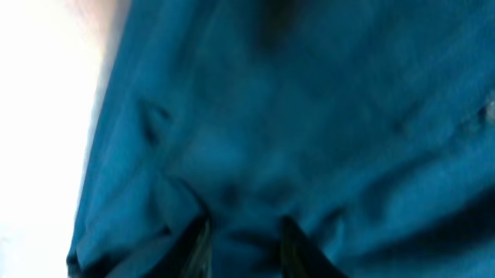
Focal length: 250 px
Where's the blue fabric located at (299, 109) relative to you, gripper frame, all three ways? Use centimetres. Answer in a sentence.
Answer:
Your fingertips get to the blue fabric if you move the hand 2.2 cm to the right, 3.8 cm up and 2.6 cm forward.
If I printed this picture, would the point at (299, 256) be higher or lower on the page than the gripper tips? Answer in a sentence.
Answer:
In the picture, the point at (299, 256) appears lower than the gripper tips.
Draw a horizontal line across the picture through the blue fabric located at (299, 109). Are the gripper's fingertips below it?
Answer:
Yes.
